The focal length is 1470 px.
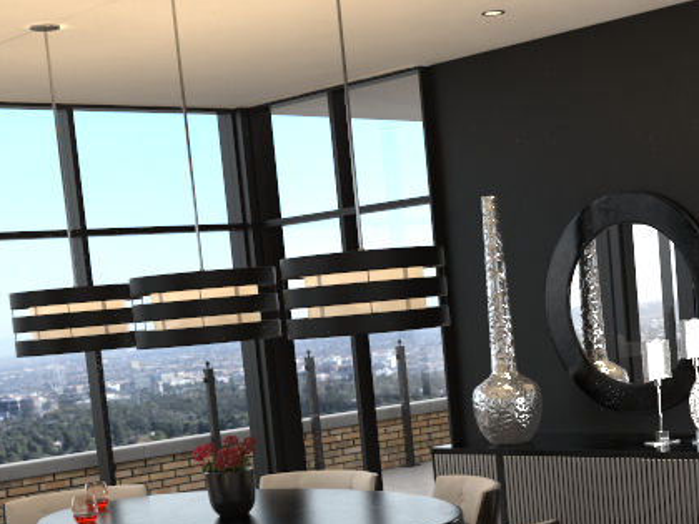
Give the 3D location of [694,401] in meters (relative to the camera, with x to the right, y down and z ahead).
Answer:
(1.46, 0.58, 6.12)

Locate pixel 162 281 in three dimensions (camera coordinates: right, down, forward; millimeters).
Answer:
(-661, 77, 5322)

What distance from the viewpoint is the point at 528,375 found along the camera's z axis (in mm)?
7585

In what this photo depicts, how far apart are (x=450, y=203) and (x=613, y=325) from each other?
1.27m

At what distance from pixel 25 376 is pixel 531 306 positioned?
278 centimetres

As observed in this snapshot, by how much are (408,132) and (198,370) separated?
194 cm

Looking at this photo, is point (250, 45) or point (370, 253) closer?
point (370, 253)

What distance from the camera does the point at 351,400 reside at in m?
8.63

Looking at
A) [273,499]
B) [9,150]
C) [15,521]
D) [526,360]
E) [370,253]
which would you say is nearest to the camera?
[370,253]

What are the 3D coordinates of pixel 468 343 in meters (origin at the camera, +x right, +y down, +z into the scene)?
(0.64, 0.44, 7.90)

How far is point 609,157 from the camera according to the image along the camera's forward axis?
7.13 meters

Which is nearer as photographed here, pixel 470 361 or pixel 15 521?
pixel 15 521

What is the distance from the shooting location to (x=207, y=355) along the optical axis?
8.89 m

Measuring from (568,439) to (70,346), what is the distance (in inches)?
97.6

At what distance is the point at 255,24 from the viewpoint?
6549 millimetres

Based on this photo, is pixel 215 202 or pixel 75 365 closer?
pixel 75 365

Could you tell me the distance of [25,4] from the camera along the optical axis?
5.82 metres

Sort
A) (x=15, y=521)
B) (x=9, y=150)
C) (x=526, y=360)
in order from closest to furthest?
(x=15, y=521) < (x=526, y=360) < (x=9, y=150)

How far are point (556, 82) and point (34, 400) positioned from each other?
328cm

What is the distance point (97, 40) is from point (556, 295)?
250 centimetres

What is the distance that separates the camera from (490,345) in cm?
778

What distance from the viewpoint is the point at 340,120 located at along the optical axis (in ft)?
28.1

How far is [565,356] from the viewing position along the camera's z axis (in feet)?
24.1
